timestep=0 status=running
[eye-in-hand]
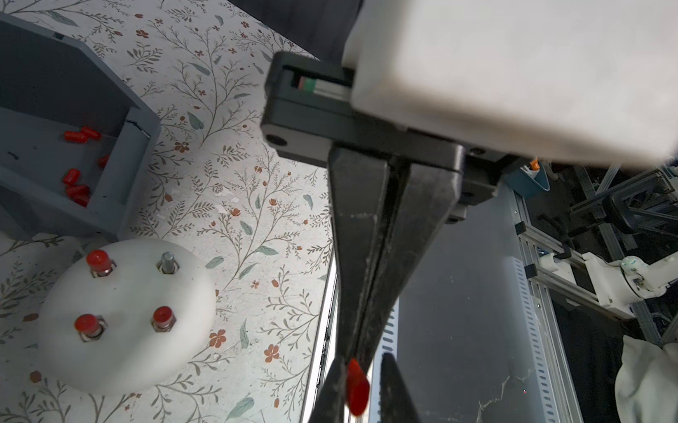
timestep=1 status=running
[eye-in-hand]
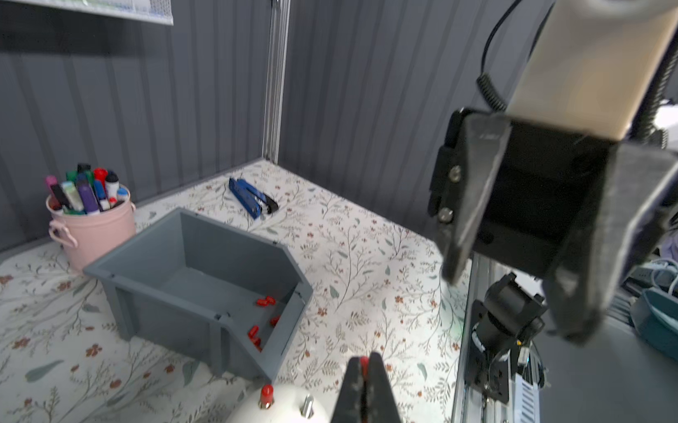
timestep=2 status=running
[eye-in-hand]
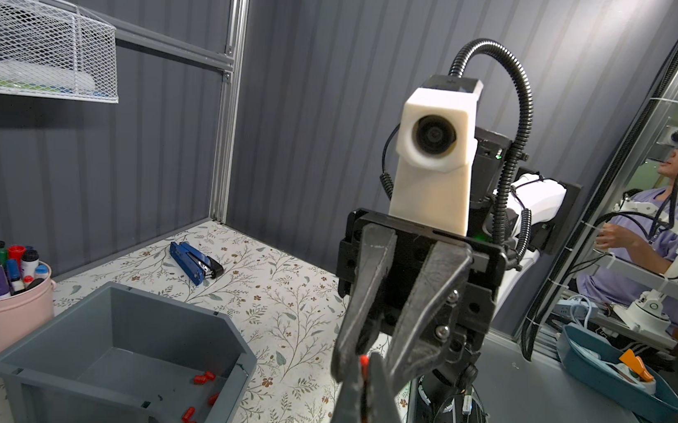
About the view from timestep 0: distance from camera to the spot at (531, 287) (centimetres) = 63.8
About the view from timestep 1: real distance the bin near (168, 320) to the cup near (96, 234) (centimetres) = 19.4
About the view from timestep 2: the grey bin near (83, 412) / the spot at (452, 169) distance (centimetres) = 45.1
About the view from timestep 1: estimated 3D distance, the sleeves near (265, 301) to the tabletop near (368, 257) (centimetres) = 26.1
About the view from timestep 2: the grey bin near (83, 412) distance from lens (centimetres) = 32.8
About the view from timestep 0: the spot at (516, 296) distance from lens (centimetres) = 59.6
